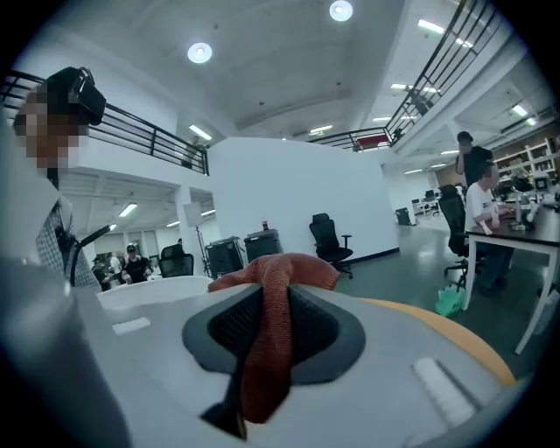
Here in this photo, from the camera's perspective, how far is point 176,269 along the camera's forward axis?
129.7cm

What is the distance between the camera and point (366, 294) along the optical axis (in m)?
1.249

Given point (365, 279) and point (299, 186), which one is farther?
point (299, 186)

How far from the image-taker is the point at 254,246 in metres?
1.968

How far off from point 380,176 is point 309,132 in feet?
15.718

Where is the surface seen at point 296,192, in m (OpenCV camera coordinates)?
(0.326, -0.537, 2.418)

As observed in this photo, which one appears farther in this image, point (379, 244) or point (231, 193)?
point (231, 193)

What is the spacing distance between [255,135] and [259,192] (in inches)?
182.18

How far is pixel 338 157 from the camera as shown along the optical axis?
228.1 cm

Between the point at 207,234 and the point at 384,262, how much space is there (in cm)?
390.6

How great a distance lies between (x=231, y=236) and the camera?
268.9cm

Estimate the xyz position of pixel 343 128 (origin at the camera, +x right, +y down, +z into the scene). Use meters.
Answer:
(3.224, -4.619, 5.383)

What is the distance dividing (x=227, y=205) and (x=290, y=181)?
4.670ft

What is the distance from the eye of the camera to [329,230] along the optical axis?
2172mm

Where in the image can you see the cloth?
(267,332)

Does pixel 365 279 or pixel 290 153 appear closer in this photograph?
pixel 365 279

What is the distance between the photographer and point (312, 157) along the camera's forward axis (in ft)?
7.787

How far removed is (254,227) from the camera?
257.0 centimetres
